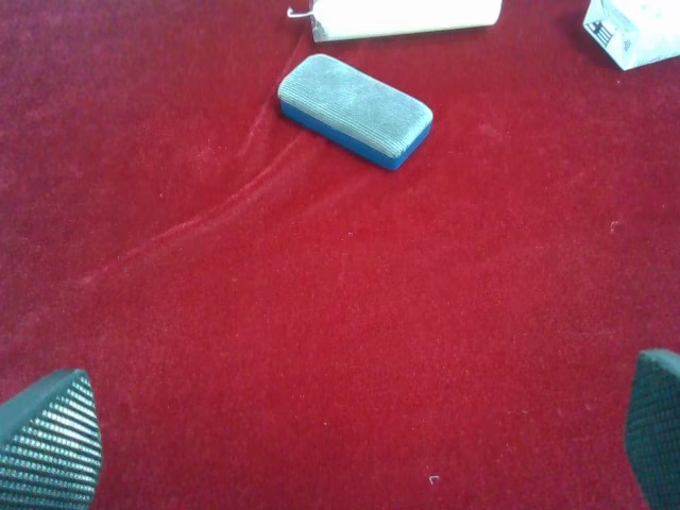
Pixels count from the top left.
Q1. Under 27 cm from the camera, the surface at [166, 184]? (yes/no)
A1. No.

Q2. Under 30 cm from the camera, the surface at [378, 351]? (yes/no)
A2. No.

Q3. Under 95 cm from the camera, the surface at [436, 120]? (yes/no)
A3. Yes.

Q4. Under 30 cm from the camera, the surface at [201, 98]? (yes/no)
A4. No.

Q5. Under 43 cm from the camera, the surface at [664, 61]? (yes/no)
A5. No.

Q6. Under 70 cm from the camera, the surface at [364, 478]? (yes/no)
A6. Yes.

